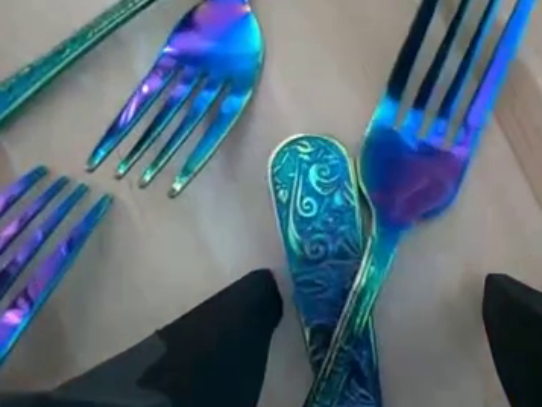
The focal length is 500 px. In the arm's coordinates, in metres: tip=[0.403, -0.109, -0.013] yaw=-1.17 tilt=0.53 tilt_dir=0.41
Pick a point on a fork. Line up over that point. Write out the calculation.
Fork: at (421, 167)
Going straight down, the gripper lands at: (381, 294)
Offset right in the image: about 0.008 m
Offset up in the image: about 0.026 m
Image right, in the arm's axes = (cos(yaw), sin(yaw)) = (cos(-1.17), sin(-1.17)) = (0.390, -0.921)
Image up, in the arm's axes = (-sin(yaw), cos(yaw)) = (0.921, 0.390)
Move = offset right * image right + offset up * image up = 0.008 * (0.390, -0.921) + 0.026 * (0.921, 0.390) = (0.027, 0.003) m
New position = tip + move = (0.403, -0.109) + (0.027, 0.003) = (0.430, -0.106) m
Distance to move = sqrt(0.027^2 + 0.003^2) = 0.027 m
Lined up before moving (within 0.02 m)? 0.027 >= 0.02, so no
